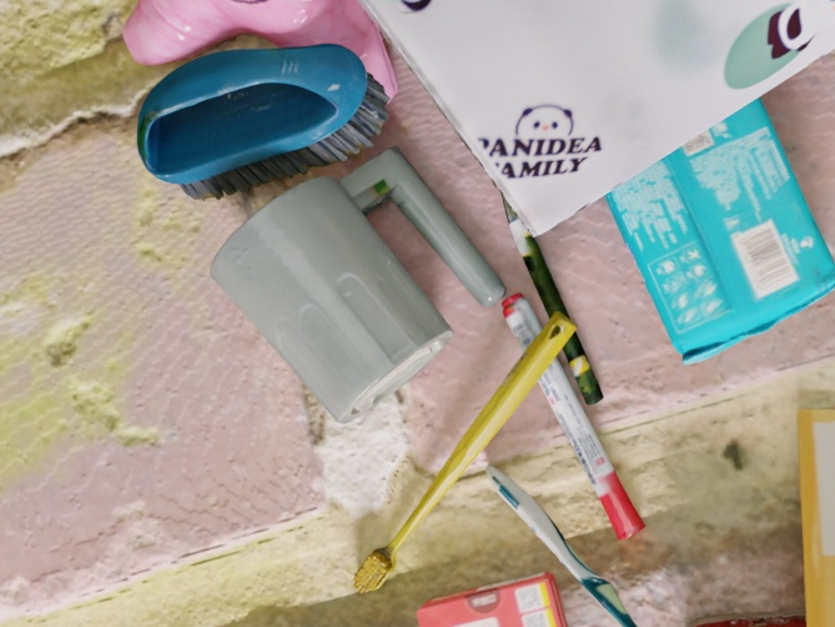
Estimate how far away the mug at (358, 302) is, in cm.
60.6
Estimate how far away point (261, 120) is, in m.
0.56
